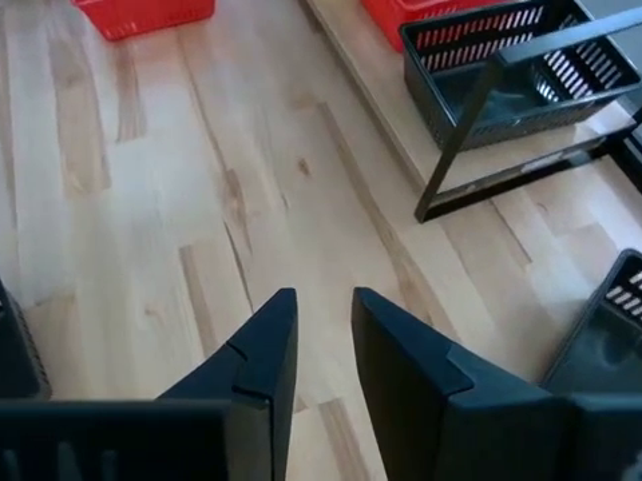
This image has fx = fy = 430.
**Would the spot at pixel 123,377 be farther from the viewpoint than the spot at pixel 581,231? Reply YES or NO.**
NO

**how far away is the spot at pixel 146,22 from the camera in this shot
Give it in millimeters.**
470 millimeters

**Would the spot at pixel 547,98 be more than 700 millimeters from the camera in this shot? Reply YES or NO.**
NO

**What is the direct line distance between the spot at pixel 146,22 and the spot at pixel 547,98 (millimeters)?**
421 millimeters

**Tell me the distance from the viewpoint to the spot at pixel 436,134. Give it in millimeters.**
360 millimeters

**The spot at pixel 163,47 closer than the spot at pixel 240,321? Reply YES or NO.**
NO

